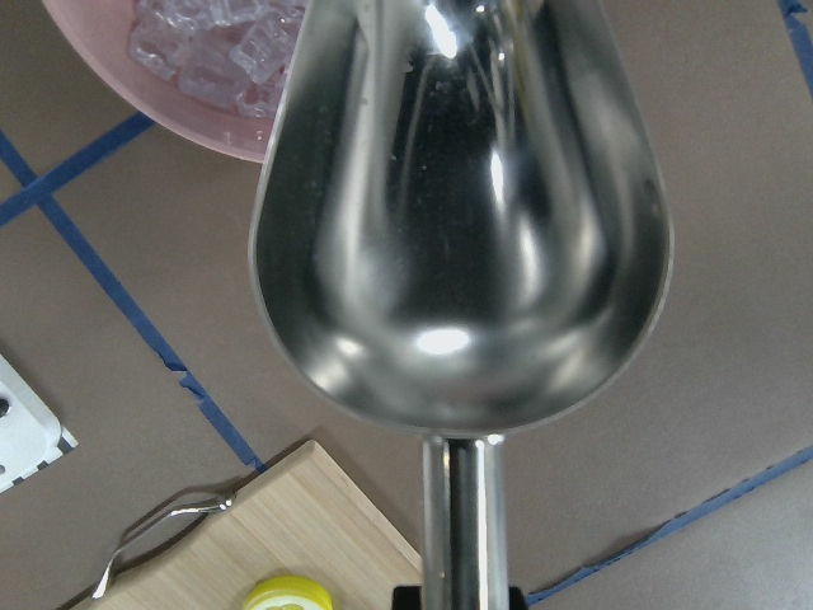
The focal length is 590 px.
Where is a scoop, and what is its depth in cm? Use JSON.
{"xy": [461, 234], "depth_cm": 11.2}
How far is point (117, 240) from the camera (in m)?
0.327
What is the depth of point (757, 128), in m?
0.332
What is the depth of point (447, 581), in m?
0.103
